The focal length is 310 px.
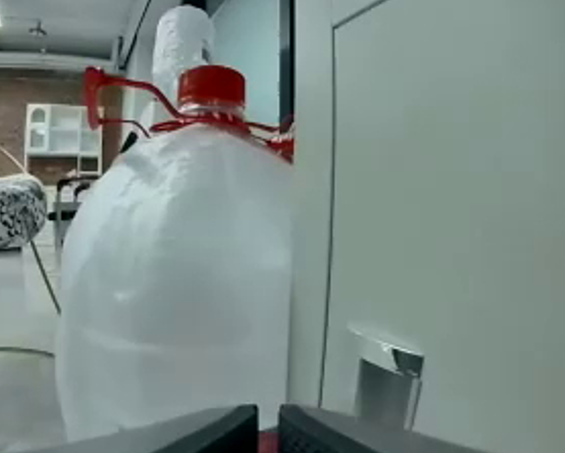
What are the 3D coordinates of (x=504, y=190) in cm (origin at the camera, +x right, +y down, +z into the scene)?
(7.1, -1.3, 8.7)

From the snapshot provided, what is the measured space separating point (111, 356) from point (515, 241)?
0.683 ft

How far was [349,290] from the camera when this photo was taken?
0.143 meters

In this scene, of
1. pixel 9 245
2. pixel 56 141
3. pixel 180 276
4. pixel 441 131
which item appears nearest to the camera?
pixel 441 131

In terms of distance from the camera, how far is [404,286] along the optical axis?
0.118 metres

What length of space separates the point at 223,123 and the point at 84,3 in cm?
407.3

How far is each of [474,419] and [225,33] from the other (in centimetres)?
252.2

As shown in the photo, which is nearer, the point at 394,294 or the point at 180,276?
the point at 394,294

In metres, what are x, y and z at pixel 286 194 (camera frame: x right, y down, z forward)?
(0.003, -0.021, 0.203)

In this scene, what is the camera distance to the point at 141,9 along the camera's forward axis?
2.901m

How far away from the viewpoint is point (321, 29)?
157mm

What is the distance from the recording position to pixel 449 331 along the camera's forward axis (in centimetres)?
10.0

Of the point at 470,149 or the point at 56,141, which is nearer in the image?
the point at 470,149

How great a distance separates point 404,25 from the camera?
0.379 ft

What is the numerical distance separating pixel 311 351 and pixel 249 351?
3.8 centimetres

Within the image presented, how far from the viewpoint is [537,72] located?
0.076m

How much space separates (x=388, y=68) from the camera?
0.124m

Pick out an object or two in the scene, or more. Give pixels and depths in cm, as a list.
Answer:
- bag [170, 280]: 16.8 cm
